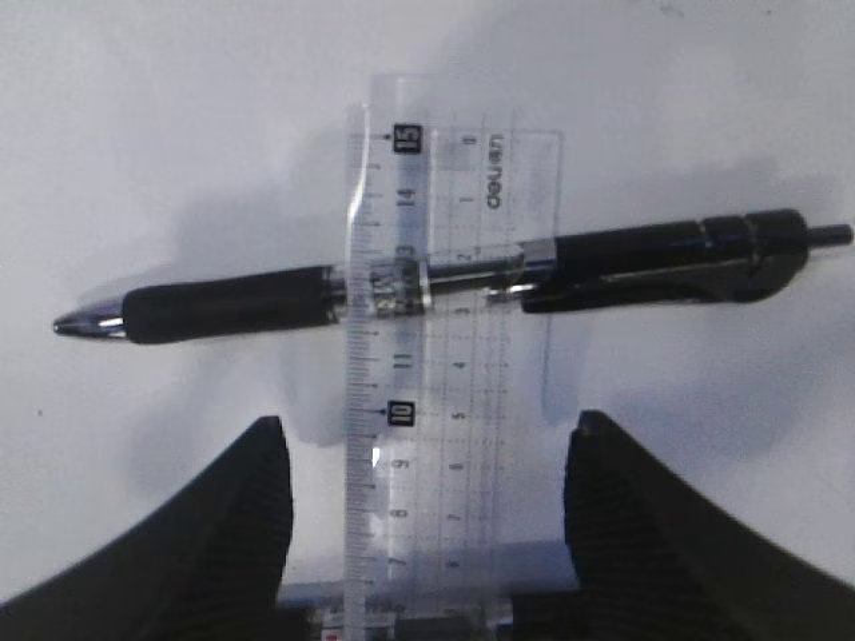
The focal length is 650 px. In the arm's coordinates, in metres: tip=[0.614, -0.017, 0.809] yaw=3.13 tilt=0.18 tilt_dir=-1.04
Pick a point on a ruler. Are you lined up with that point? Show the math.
Ruler: at (436, 399)
Where the gripper would land: (428, 404)
Offset right in the image ≈ 0.001 m
Offset up in the image ≈ 0.000 m
Image right, in the arm's axes = (cos(yaw), sin(yaw)) = (cos(3.13), sin(3.13)) = (-1.000, 0.012)
Image up, in the arm's axes = (-sin(yaw), cos(yaw)) = (-0.012, -1.000)
Move = offset right · image right + offset up · image up = 0.001 · (-1.000, 0.012) + 0.000 · (-0.012, -1.000) = (-0.001, 0.000) m
New position = tip + move = (0.614, -0.017) + (-0.001, 0.000) = (0.613, -0.017) m
Distance to move = √((-0.001)² + 0.000²) = 0.001 m
Lined up (within 0.02 m)? 0.001 < 0.02, so yes
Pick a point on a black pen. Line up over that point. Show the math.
Black pen: at (441, 283)
Where the gripper would land: (428, 404)
Offset right in the image ≈ 0.003 m
Offset up in the image ≈ 0.026 m
Image right, in the arm's axes = (cos(yaw), sin(yaw)) = (cos(3.13), sin(3.13)) = (-1.000, 0.012)
Image up, in the arm's axes = (-sin(yaw), cos(yaw)) = (-0.012, -1.000)
Move = offset right · image right + offset up · image up = 0.003 · (-1.000, 0.012) + 0.026 · (-0.012, -1.000) = (-0.003, -0.026) m
New position = tip + move = (0.614, -0.017) + (-0.003, -0.026) = (0.611, -0.043) m
Distance to move = √((-0.003)² + (-0.026)²) = 0.026 m
Lined up already (within 0.02 m)? 0.026 ≥ 0.02, so no
